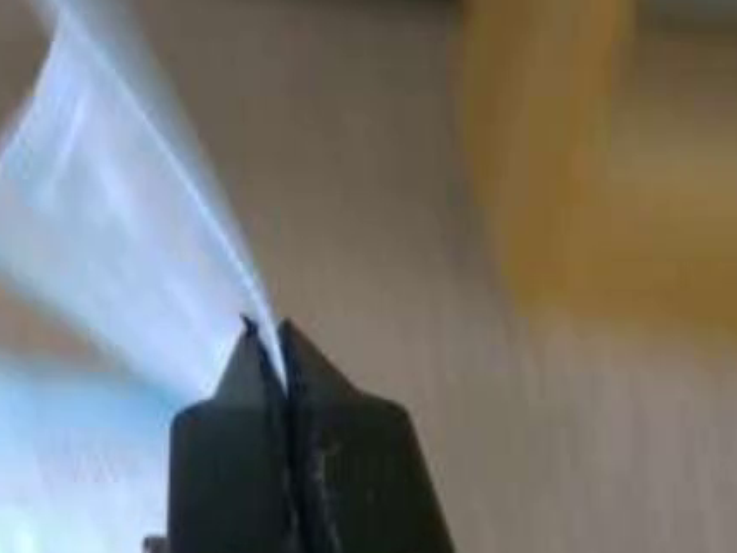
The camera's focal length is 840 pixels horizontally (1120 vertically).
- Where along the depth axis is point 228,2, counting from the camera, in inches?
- 36.5in
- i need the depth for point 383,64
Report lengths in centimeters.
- 87.6cm
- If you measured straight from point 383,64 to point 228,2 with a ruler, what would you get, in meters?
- 0.186m
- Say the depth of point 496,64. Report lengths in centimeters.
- 73.5cm
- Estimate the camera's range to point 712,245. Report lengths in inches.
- 26.2in
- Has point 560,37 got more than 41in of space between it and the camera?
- No
